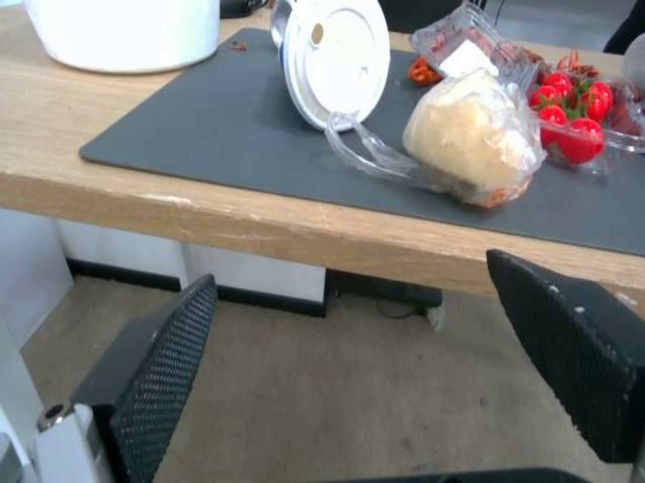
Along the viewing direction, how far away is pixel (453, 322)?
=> 1186 mm
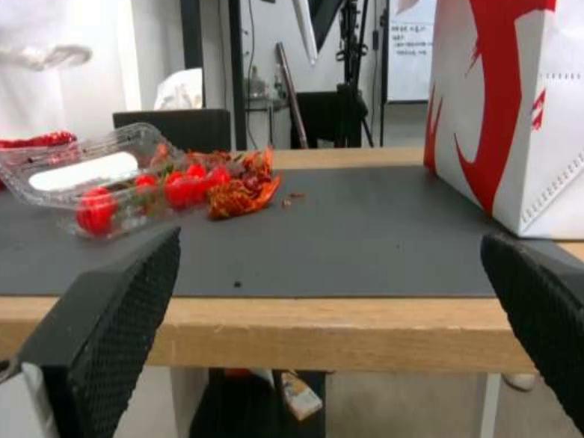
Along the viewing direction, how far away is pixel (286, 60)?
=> 2710 mm
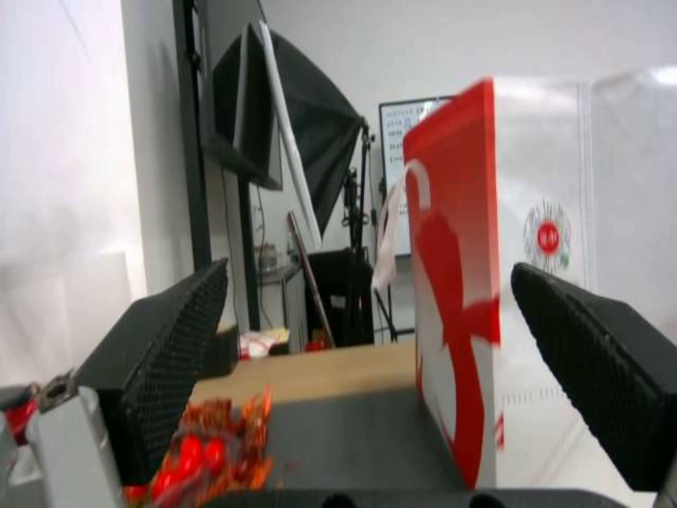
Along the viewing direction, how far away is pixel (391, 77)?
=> 2687 mm
